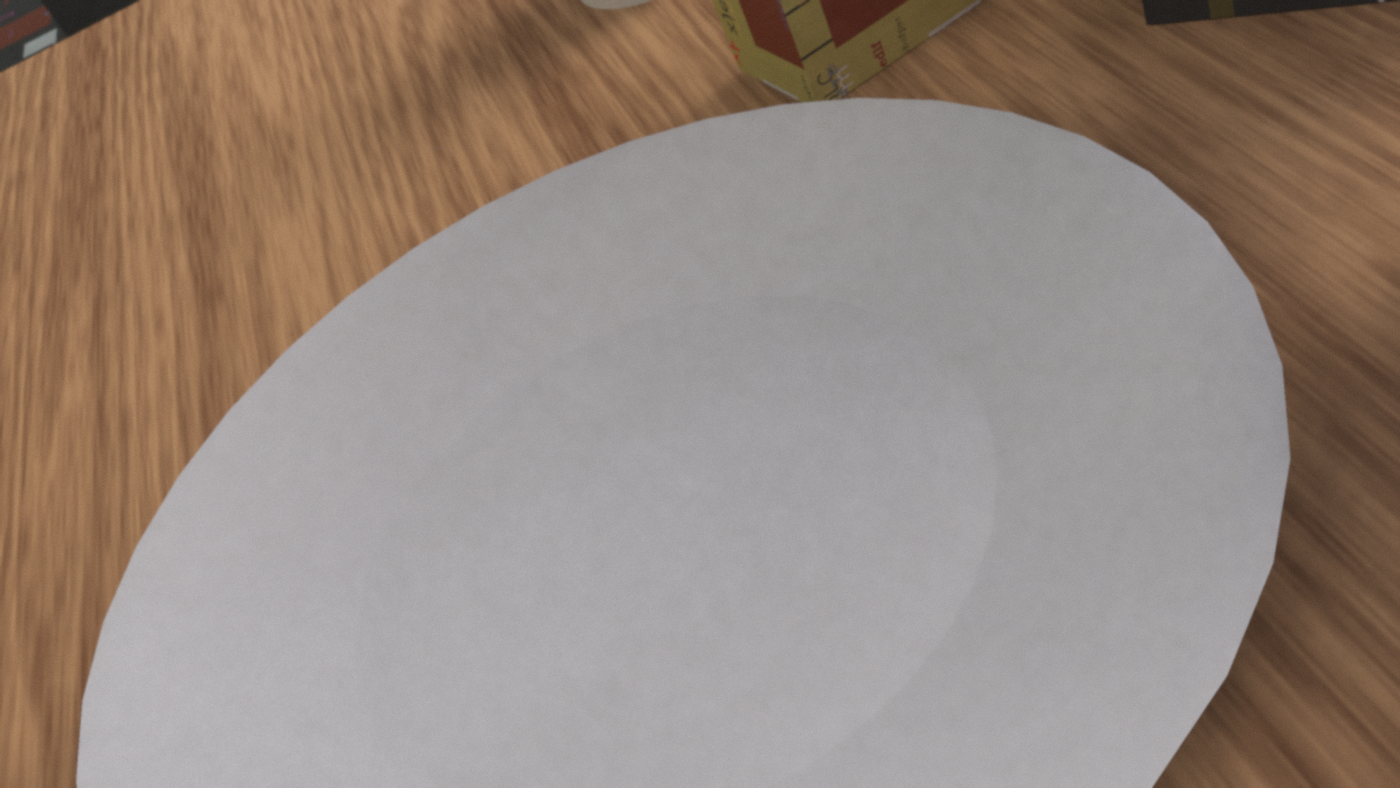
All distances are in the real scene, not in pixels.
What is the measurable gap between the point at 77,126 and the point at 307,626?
0.317m

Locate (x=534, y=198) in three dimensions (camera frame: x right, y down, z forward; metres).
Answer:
(-0.037, -0.044, 0.322)

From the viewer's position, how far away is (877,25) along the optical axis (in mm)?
336

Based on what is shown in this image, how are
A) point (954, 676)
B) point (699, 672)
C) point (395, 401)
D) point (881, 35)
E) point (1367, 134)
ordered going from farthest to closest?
point (881, 35), point (395, 401), point (1367, 134), point (699, 672), point (954, 676)

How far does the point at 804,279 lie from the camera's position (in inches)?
11.33

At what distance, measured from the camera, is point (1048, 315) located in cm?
24.8

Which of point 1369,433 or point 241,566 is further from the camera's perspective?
point 241,566

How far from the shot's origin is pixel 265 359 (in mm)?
350

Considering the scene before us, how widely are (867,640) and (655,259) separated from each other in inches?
4.46

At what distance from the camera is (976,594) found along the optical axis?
0.219 m

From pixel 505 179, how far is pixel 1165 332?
19.5 centimetres

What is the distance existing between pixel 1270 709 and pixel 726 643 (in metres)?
0.081

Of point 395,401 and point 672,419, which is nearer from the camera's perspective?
point 672,419

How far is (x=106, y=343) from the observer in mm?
385

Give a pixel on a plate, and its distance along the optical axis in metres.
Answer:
(729, 484), 0.256 metres

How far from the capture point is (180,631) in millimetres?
263

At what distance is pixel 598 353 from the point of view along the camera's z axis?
297 millimetres

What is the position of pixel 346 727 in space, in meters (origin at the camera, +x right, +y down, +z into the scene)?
(-0.060, 0.057, 0.245)
